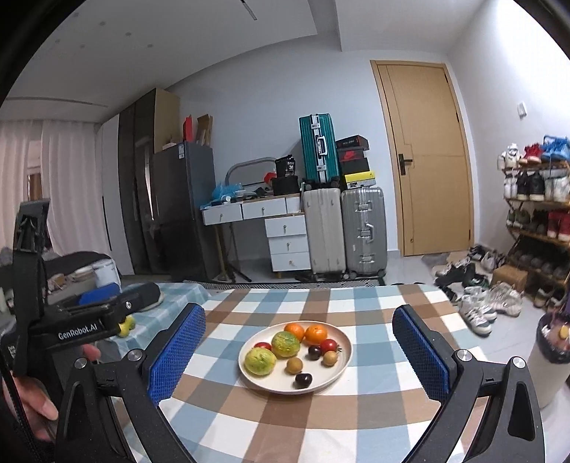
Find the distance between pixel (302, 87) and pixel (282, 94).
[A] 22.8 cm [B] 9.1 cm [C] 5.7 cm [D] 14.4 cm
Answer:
[A] 22.8 cm
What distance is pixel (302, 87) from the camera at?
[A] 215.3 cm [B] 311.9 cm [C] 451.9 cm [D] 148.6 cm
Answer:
[A] 215.3 cm
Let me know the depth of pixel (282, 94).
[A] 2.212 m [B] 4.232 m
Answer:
[A] 2.212 m
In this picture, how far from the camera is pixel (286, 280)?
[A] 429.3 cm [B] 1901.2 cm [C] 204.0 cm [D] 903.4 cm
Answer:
[C] 204.0 cm
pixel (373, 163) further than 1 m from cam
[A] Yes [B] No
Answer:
[A] Yes
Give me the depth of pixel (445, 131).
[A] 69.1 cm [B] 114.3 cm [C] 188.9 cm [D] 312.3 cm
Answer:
[C] 188.9 cm
